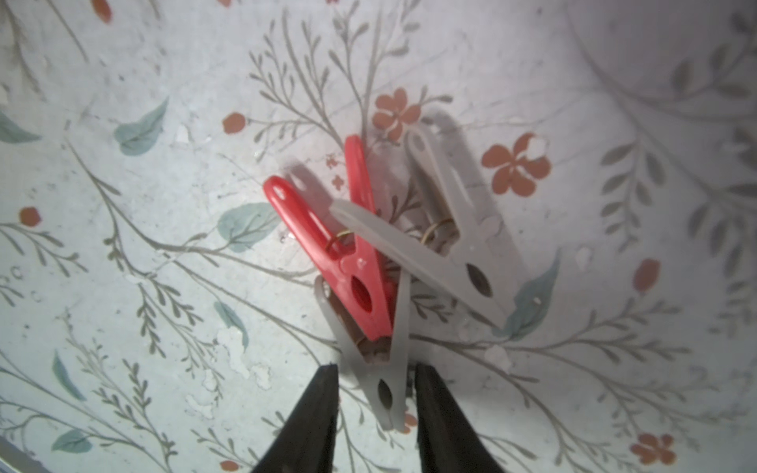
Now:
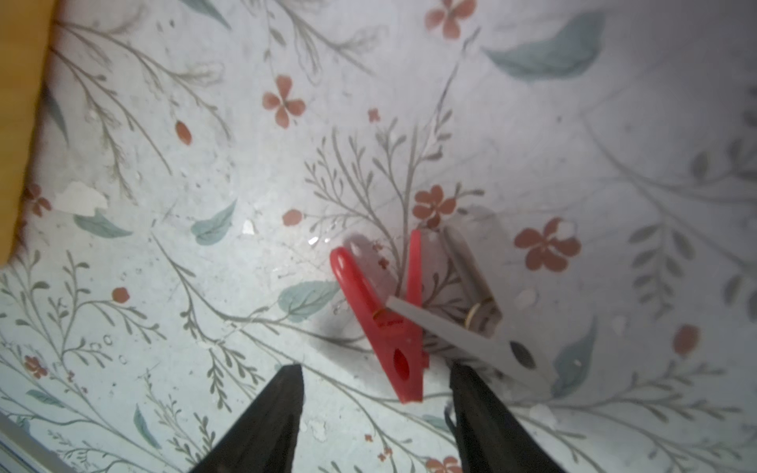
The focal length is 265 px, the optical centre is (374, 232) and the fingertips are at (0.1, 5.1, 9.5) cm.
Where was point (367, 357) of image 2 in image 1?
[316, 293]
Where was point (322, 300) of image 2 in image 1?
[268, 225]
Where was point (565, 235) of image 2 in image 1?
[535, 154]
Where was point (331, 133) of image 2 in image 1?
[281, 16]
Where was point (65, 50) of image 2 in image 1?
out of view
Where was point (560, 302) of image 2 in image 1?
[525, 232]
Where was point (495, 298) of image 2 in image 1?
[455, 217]
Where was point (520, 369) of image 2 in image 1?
[476, 296]
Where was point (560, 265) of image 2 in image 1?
[528, 188]
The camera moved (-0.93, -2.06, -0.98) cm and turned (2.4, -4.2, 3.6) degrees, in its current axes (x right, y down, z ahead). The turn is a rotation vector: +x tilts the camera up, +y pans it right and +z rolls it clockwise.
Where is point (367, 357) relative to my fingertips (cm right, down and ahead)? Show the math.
In image 1: (316, 293)
Lens distortion: small, but non-square pixels can throw off triangulation
Depth by eye ≈ 10.5 cm
Right of the camera ≈ -0.3 cm
Down from the camera ≈ 4.6 cm
From the fingertips = (right, down, depth) − fingertips = (-0.3, 4.6, 10.5) − (0.1, 5.1, 9.5) = (-0.4, -0.5, 1.0) cm
Is that point where the fingertips would close? maybe
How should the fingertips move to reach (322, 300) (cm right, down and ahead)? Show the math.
In image 1: (268, 225)
Lens distortion: small, but non-square pixels can throw off triangulation
Depth by eye ≈ 10.3 cm
Right of the camera ≈ -2.0 cm
Down from the camera ≈ 2.4 cm
From the fingertips = (right, down, depth) − fingertips = (-2.0, 2.4, 10.3) − (0.1, 5.1, 9.5) = (-2.1, -2.7, 0.8) cm
Is that point where the fingertips would close? no
